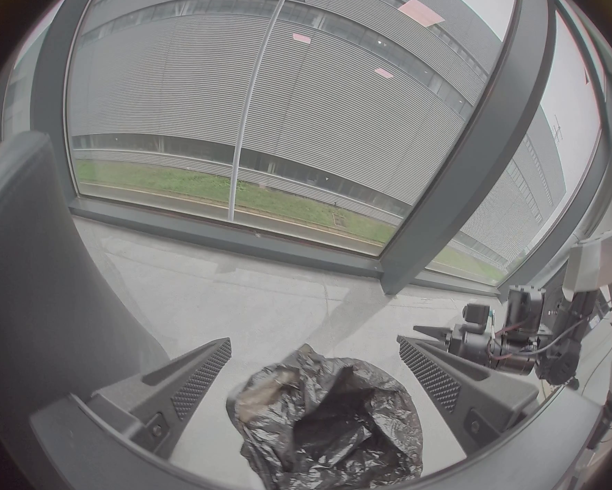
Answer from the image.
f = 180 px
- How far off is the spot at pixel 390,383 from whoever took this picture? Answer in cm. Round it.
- About 19 cm.
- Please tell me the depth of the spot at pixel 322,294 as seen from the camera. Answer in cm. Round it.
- About 58 cm.
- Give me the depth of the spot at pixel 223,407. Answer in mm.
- About 272 mm.
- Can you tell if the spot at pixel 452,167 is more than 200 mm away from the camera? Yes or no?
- Yes.
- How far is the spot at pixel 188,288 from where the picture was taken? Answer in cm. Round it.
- About 45 cm.
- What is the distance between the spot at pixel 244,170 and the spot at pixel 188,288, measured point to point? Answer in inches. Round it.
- About 15 in.
